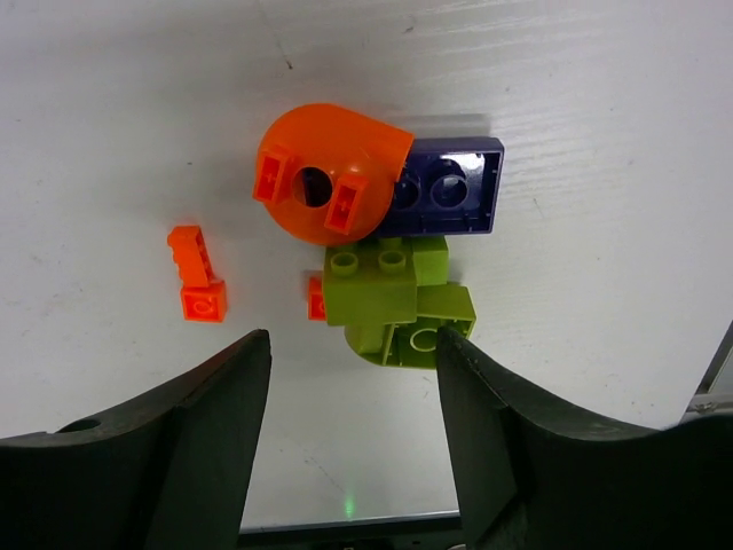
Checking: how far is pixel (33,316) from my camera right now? About 19.7 cm
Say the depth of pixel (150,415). About 7.9 cm
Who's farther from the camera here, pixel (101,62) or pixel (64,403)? Pixel (64,403)
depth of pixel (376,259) About 15.6 cm
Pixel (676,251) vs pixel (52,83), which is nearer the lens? Pixel (52,83)
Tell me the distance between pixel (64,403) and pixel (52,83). About 17.5 cm
